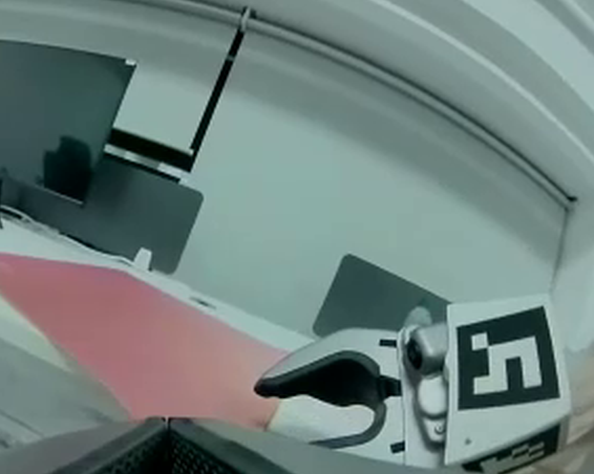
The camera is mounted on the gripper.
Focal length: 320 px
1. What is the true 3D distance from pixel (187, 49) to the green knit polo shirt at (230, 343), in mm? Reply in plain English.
I can't tell, because I don't see any green knit polo shirt.
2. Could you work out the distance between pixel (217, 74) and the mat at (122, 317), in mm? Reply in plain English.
The 3D distance between pixel (217, 74) and the mat at (122, 317) comes to 1047 mm.
